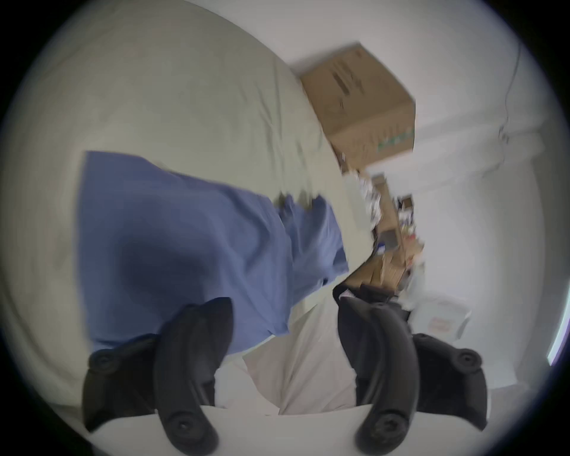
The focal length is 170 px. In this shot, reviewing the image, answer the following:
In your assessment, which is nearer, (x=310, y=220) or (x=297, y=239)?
(x=297, y=239)

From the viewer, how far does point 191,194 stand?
6.03 inches

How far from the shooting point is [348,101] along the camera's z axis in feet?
2.17

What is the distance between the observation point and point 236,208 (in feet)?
0.62

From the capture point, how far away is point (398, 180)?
2371mm

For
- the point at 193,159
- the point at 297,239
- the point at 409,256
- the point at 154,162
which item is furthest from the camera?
the point at 409,256

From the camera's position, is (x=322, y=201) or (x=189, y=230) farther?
(x=322, y=201)

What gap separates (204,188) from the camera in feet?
0.55

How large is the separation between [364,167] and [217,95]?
1.15 metres

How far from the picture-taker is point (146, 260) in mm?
104

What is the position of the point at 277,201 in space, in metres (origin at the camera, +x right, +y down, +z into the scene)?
(-0.014, -0.046, 0.283)

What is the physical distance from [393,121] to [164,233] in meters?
0.97

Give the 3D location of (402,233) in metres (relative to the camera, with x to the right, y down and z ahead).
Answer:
(1.726, 0.070, 2.114)

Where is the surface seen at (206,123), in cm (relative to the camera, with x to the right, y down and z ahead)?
(-11.1, -14.8, 19.3)

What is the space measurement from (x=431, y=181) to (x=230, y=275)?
10.688ft

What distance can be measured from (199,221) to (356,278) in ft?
4.82

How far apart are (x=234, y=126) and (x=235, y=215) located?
16.5 cm

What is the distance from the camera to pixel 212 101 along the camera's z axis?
206 mm

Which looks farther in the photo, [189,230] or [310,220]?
[310,220]

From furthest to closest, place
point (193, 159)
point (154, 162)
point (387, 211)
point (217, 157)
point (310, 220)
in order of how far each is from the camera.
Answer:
point (387, 211) > point (310, 220) > point (217, 157) > point (193, 159) > point (154, 162)

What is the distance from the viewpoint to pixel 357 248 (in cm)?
66.1

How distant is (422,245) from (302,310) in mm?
2906

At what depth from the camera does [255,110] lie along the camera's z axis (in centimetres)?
29.5
